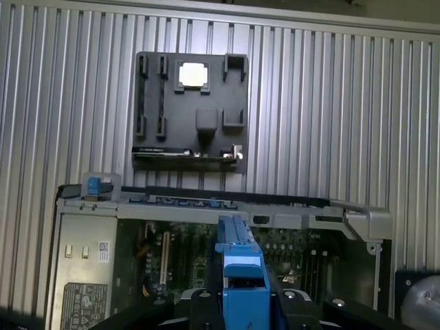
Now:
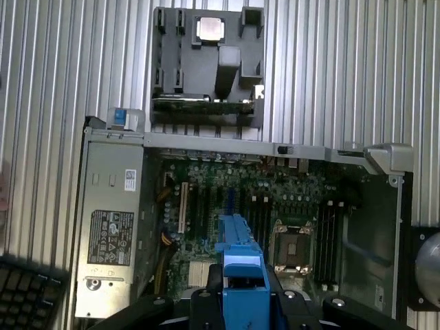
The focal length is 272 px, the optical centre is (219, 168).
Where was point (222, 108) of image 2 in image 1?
[203, 160]
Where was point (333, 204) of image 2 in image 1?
[317, 253]
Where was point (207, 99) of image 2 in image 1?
[187, 152]
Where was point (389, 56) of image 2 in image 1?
[375, 98]
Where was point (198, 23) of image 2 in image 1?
[180, 68]
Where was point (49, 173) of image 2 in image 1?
[31, 221]
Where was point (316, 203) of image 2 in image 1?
[300, 251]
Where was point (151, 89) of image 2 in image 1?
[133, 135]
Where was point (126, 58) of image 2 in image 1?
[108, 103]
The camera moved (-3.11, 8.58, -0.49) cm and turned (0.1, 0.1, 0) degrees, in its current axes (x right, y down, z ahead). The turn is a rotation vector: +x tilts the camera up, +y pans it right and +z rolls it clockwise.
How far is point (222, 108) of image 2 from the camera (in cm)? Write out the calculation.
Match in image 1: (203, 160)
Lens distortion: small
With the camera's turn undone = (203, 160) rotated by (-0.1, -0.1, 0) degrees = (203, 160)
Shift in y = 160 - 108 = 52 px
Pixels from centre = 160 - 168 = -8 px
Depth = (focal length * move down - pixels from centre * move ahead) / shift = (272 * 8.58 - (-8) * (-0.49)) / 52 = (2333.76 - 3.92) / 52 = 2329.84 / 52 = 44.8 cm
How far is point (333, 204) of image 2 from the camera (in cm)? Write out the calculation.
Match in image 1: (317, 253)
Lens distortion: small
With the camera's turn undone = (317, 253) rotated by (-0.1, -0.1, 0) degrees = (317, 253)
Shift in y = 253 - 204 = 49 px
Pixels from centre = 253 - 168 = 85 px
Depth = (focal length * move down - pixels from centre * move ahead) / shift = (272 * 8.58 - 85 * (-0.49)) / 49 = (2333.76 - (-41.65)) / 49 = 2375.41 / 49 = 48.5 cm
